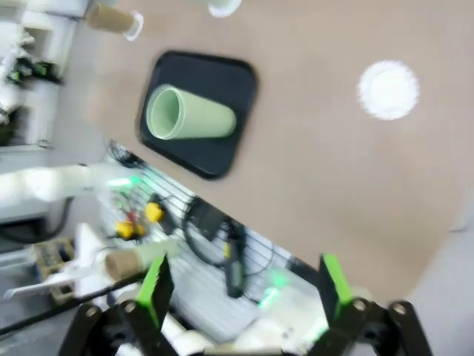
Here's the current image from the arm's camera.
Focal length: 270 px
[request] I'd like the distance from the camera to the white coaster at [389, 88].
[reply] ~37.0 centimetres.
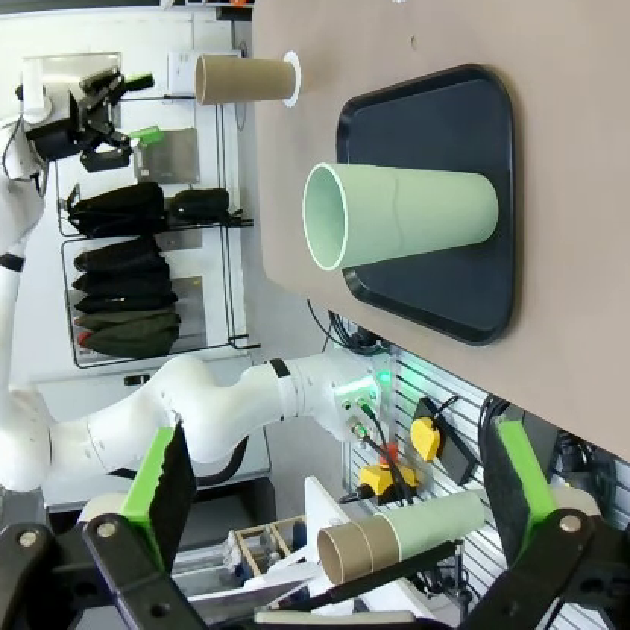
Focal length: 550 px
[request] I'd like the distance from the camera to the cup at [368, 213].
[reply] ~41.0 centimetres.
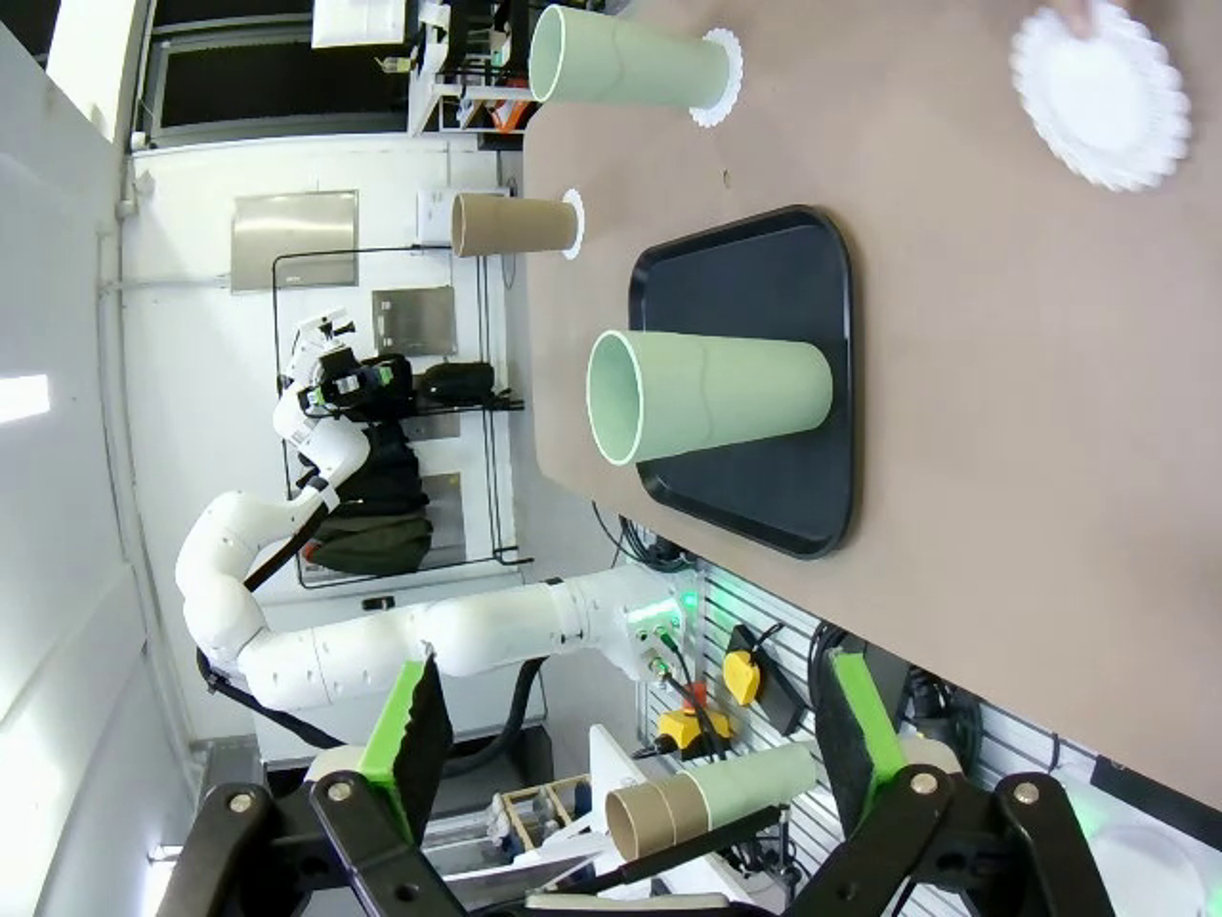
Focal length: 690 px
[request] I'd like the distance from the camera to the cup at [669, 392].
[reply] ~41.0 centimetres.
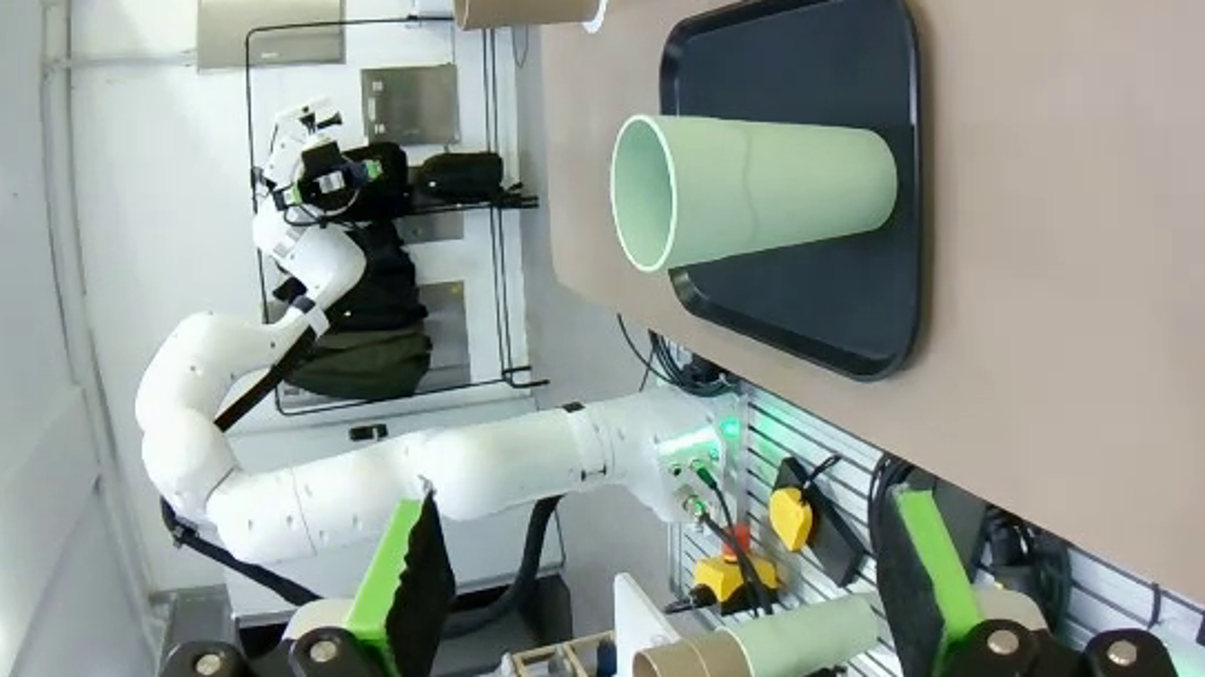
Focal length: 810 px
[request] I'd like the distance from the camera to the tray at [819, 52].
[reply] ~53.0 centimetres.
